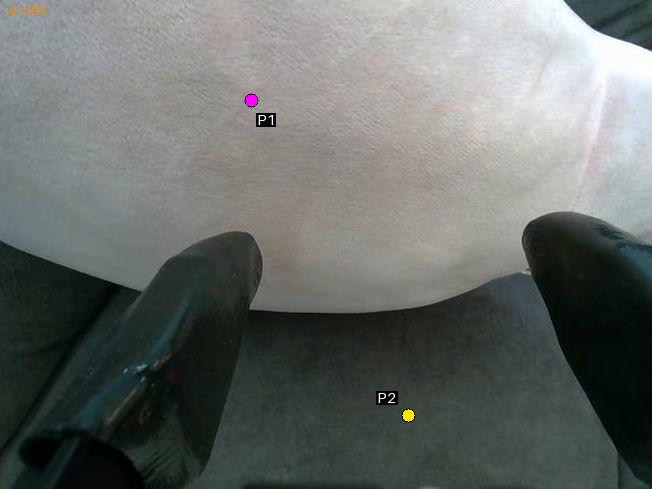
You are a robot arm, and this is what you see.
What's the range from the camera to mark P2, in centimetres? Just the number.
33.2
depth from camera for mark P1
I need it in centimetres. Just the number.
12.2
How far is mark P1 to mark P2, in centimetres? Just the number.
29.4
